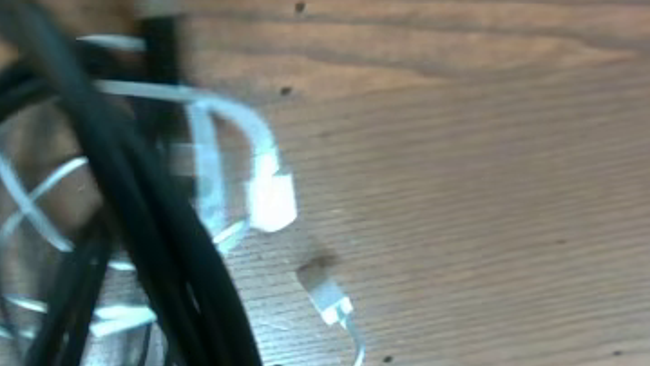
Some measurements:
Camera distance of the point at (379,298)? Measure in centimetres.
28.9 centimetres
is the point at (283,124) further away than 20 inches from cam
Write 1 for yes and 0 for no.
0
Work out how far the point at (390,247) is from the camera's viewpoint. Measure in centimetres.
28.6 centimetres
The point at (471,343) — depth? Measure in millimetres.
309 millimetres
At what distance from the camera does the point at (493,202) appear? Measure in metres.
0.299 metres
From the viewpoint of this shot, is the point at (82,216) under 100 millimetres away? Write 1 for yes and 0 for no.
0
